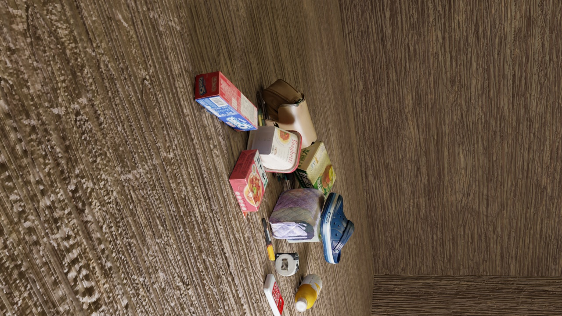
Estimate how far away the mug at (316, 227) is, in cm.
130.3
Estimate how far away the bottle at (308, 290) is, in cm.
133.5
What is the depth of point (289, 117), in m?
1.106
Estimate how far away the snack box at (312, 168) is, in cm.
129.0
